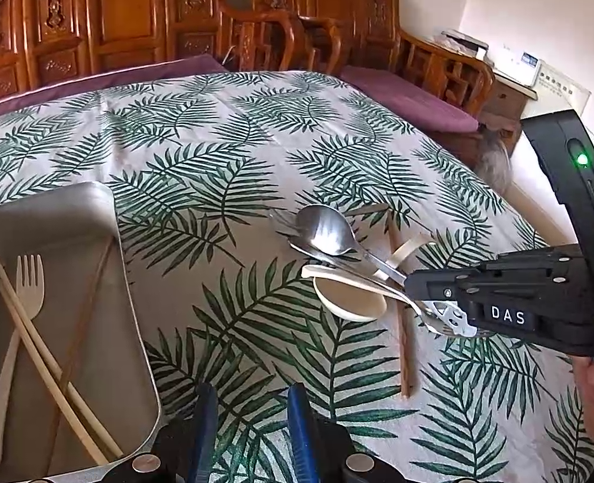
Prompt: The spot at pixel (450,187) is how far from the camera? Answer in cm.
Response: 45.6 centimetres

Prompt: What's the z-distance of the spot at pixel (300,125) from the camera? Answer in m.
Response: 0.503 metres

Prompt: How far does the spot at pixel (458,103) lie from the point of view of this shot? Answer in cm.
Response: 126.8 centimetres

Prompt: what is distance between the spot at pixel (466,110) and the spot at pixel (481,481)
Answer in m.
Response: 1.381 metres

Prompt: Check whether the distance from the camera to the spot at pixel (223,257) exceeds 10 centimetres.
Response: Yep

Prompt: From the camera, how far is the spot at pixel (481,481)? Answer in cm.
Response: 17.4 centimetres

